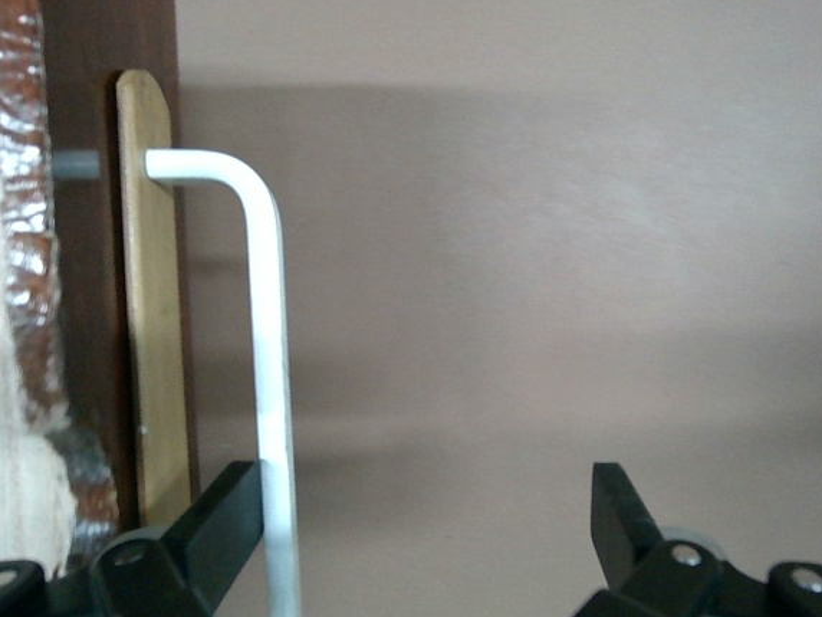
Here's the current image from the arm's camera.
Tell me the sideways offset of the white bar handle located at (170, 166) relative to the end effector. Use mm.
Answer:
Left 64mm.
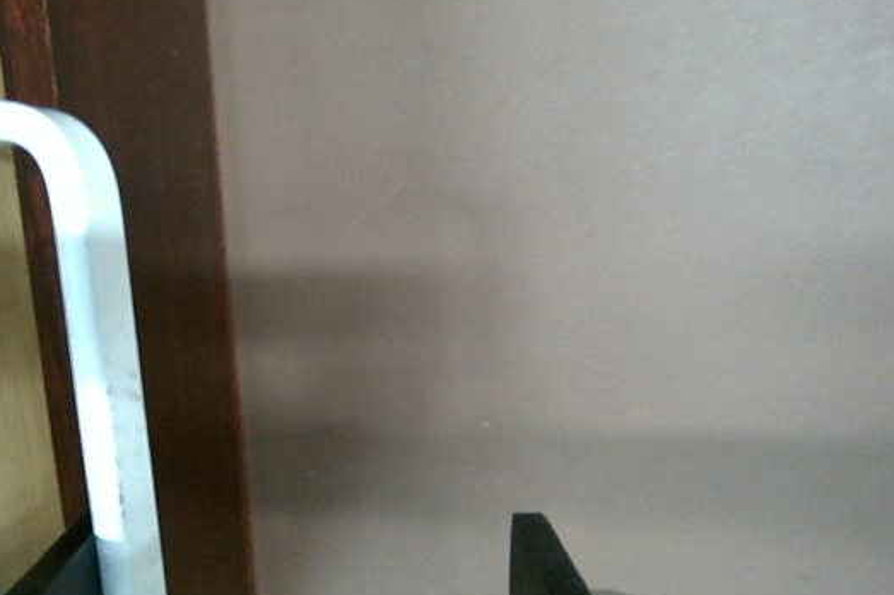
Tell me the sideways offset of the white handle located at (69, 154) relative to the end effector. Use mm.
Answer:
Left 43mm.
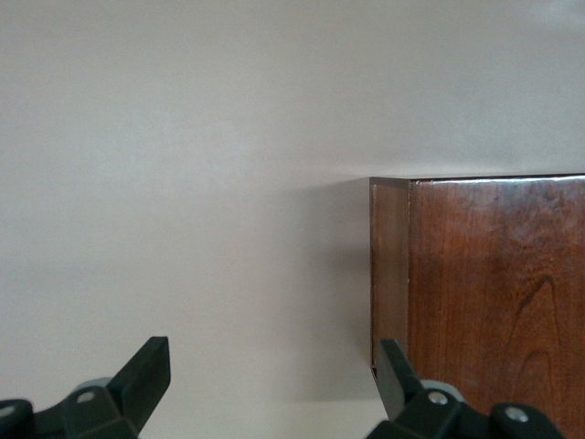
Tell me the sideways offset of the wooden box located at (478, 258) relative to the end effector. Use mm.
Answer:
Right 215mm.
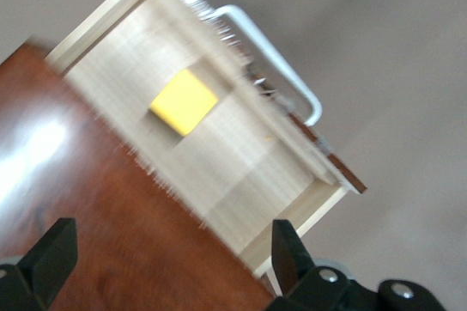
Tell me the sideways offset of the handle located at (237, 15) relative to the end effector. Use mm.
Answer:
Right 58mm.
